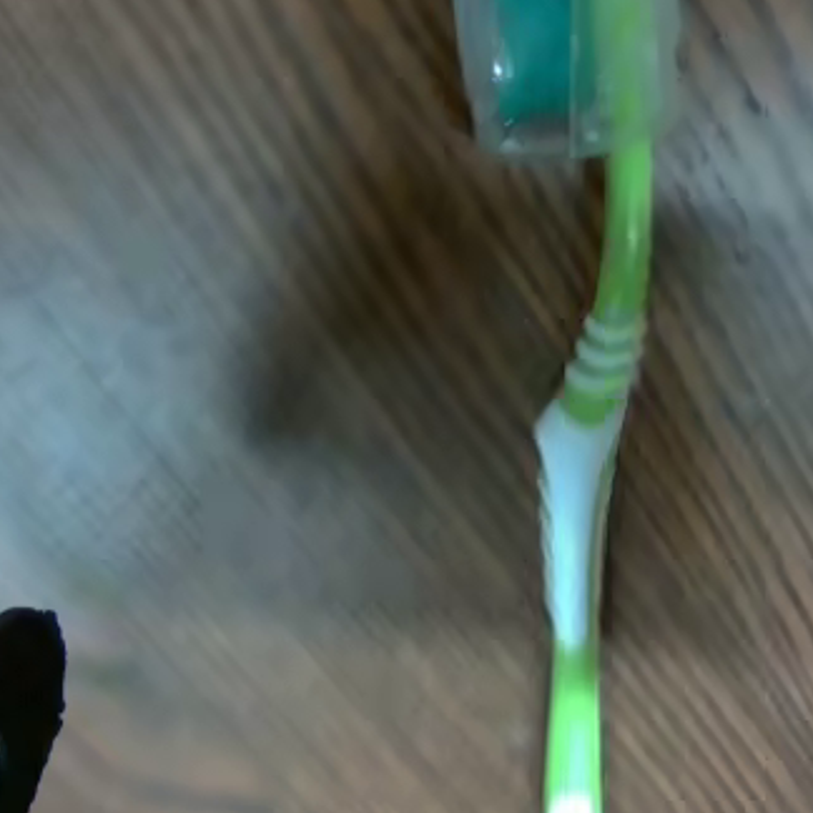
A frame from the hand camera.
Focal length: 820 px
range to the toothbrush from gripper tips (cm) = 3.5
